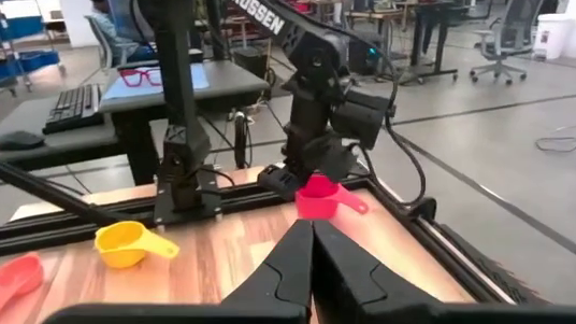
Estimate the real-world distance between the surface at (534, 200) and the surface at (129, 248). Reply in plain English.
That's roughly 2.45 meters.
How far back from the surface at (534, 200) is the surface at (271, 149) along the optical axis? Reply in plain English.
Approximately 0.73 meters.
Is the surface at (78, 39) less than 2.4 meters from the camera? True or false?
false
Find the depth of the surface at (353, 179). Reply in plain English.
I'd estimate 0.76 meters.
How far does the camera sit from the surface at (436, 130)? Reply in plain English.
About 3.34 meters from the camera.
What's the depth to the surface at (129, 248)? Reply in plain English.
Somewhere near 0.53 meters.
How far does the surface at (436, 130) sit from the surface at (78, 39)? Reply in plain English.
Roughly 4.42 meters in a straight line.
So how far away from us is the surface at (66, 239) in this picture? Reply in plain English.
Estimated at 0.61 meters.
